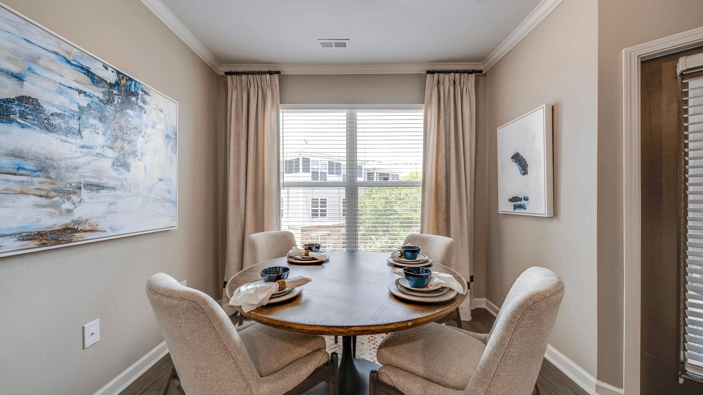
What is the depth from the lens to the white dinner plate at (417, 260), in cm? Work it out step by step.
Opposite edges: (394, 261), (429, 258)
Physical size parallel to the image plane: about 21.5 cm
Apparent size = sqrt((429 - 394)^2 + (261 - 258)^2) = 35 px
Focal length: about 290 px
Distance = focal length * physical size / apparent size = 290 * 21.5 / 35 = 178.1 cm
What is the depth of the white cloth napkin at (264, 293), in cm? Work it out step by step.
Opposite edges: (242, 309), (306, 277)
Physical size parallel to the image plane: about 27.8 cm
Apparent size = sqrt((306 - 242)^2 + (309 - 277)^2) = 72 px
Distance = focal length * physical size / apparent size = 290 * 27.8 / 72 = 112.0 cm
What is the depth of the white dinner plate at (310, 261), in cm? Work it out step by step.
Opposite edges: (286, 259), (328, 261)
Physical size parallel to the image plane: about 26.5 cm
Apparent size = sqrt((328 - 286)^2 + (261 - 259)^2) = 42 px
Distance = focal length * physical size / apparent size = 290 * 26.5 / 42 = 183.0 cm
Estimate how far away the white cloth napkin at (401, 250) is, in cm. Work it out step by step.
Opposite edges: (391, 253), (417, 256)
Physical size parallel to the image plane: about 17.2 cm
Apparent size = sqrt((417 - 391)^2 + (256 - 253)^2) = 26 px
Distance = focal length * physical size / apparent size = 290 * 17.2 / 26 = 191.8 cm
